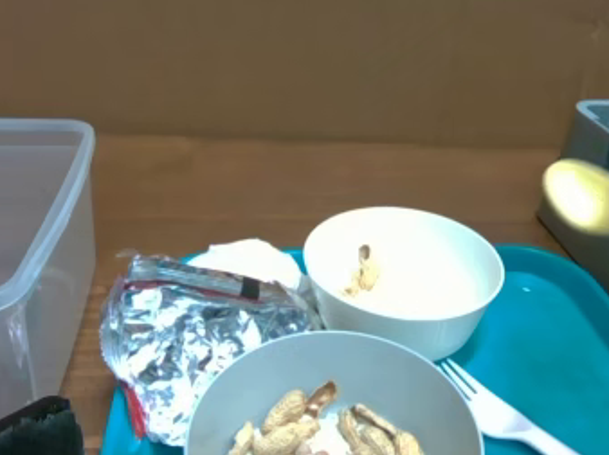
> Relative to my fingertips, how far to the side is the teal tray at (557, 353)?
right by 4.8 inches
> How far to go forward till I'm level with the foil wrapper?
6.7 inches
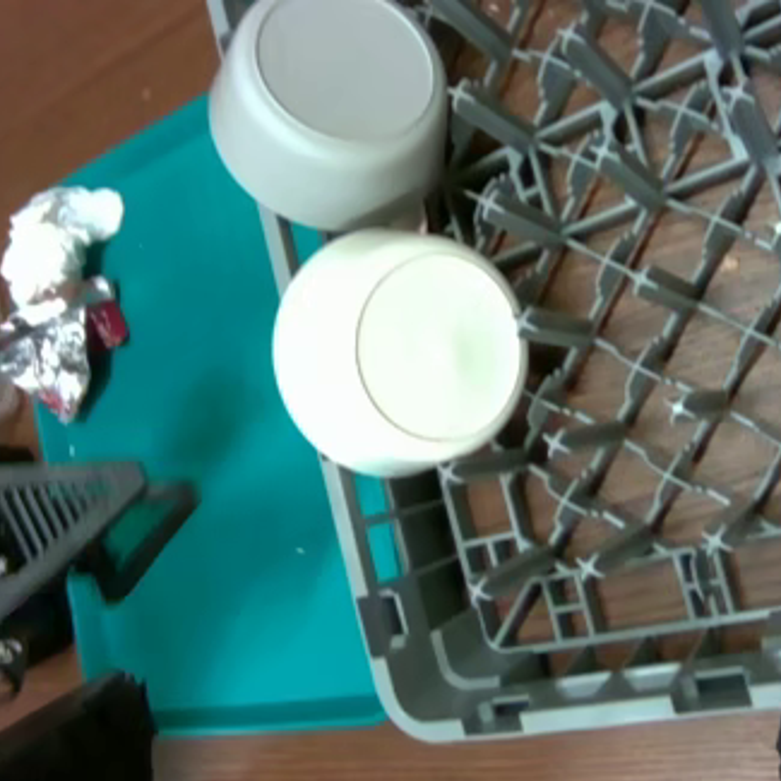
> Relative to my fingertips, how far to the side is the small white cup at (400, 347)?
left by 1.1 inches
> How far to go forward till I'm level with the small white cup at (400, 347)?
9.5 inches
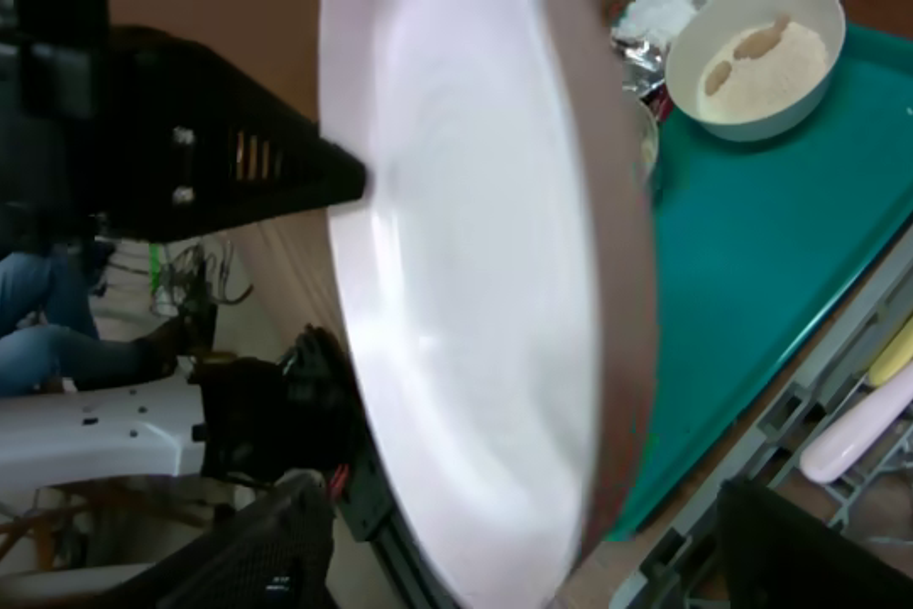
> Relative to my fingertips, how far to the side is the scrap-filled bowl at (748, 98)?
right by 6.7 inches
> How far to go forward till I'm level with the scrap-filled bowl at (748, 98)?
14.8 inches
